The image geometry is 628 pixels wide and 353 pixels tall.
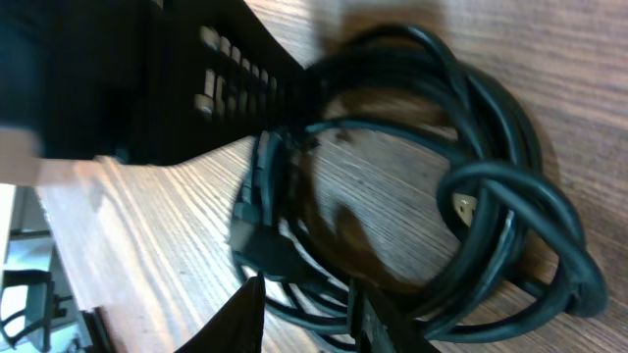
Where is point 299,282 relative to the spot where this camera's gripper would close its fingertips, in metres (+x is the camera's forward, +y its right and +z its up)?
(0.052, -0.005, -0.015)

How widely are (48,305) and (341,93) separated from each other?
245.5 cm

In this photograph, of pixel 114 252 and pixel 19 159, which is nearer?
pixel 114 252

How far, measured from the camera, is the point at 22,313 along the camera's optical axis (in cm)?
185.5

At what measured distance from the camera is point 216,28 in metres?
0.101

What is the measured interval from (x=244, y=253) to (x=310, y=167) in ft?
0.180

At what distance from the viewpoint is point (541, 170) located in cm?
10.2

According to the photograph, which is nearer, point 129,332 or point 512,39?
point 512,39

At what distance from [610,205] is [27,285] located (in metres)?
2.526

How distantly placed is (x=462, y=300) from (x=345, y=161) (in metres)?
0.076

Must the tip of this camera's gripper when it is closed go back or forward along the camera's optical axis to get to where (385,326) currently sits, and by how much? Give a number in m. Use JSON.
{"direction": "back", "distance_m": 0.030}

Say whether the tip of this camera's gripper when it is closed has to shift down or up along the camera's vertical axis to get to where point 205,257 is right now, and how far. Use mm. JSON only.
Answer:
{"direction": "down", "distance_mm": 24}

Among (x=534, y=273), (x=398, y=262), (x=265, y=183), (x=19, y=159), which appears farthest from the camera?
(x=19, y=159)

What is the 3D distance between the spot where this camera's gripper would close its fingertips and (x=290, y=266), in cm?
5.2

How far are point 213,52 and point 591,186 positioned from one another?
12.5cm

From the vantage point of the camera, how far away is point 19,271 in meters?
1.803

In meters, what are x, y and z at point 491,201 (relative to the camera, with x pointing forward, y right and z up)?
(0.099, 0.057, -0.008)

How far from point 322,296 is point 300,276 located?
0.018 metres

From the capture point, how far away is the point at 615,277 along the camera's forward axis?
92 mm

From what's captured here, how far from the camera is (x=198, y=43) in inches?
3.79

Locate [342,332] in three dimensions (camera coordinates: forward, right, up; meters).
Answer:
(0.139, 0.014, -0.069)

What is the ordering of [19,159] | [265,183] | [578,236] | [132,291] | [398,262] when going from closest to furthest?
[578,236] → [398,262] → [265,183] → [132,291] → [19,159]

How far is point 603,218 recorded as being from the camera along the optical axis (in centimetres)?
9.5

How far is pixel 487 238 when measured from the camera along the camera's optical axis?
0.333 feet

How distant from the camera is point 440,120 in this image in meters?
0.126

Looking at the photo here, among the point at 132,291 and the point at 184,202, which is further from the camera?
the point at 132,291

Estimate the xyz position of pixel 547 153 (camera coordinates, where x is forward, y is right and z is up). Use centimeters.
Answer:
(10.4, 7.8, 0.7)
